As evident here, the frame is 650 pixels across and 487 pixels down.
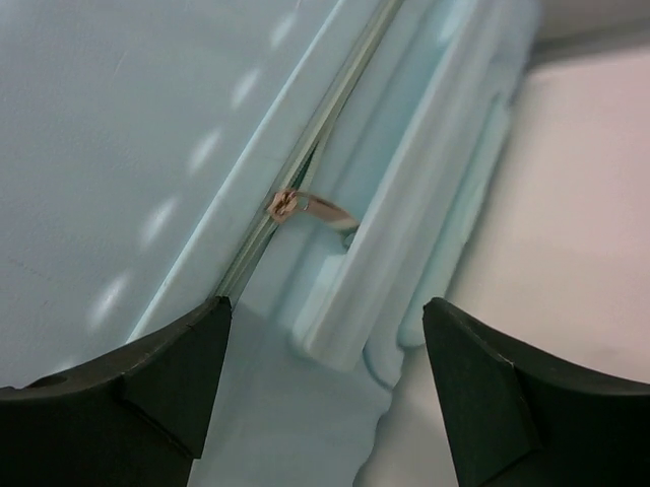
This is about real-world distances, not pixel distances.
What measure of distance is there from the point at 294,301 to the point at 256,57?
10.1 centimetres

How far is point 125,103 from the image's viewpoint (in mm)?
140

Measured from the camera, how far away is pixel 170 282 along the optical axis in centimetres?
13.9

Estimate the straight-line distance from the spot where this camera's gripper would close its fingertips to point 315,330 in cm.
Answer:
1.3

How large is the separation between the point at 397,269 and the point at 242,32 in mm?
120

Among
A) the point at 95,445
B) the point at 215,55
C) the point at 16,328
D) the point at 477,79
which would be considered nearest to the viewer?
the point at 95,445

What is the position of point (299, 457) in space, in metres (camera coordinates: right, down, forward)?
(-0.015, 0.093, 0.176)

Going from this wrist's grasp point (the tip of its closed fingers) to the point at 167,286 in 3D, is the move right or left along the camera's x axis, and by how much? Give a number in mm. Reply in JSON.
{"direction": "left", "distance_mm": 55}

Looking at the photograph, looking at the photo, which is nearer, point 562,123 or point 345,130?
point 345,130

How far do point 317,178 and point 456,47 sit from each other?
104 millimetres

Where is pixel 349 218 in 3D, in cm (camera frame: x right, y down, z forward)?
(0.7, -1.3, 17.1)

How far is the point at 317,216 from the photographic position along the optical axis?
0.538 feet

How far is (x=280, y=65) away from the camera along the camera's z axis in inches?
6.44

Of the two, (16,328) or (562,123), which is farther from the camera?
(562,123)

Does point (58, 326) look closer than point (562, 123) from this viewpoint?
Yes

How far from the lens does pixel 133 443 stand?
0.256 feet

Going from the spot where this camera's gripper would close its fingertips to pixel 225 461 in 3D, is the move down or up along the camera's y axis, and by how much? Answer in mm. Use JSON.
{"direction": "down", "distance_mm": 61}

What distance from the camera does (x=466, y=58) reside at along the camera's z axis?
0.206m

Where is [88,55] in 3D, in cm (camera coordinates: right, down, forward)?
(-8.4, -6.7, 13.6)

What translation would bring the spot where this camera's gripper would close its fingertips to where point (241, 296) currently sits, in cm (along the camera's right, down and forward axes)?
(-3.2, -0.3, 0.4)

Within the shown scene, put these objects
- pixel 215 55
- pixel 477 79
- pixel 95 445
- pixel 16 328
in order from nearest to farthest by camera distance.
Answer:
pixel 95 445, pixel 16 328, pixel 215 55, pixel 477 79

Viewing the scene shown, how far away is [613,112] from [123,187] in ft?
0.853

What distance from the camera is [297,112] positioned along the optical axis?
0.163m

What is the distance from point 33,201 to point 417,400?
0.195 metres

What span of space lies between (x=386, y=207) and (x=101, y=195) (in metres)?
0.110

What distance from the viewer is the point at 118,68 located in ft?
0.460

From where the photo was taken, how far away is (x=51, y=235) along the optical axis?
0.129m
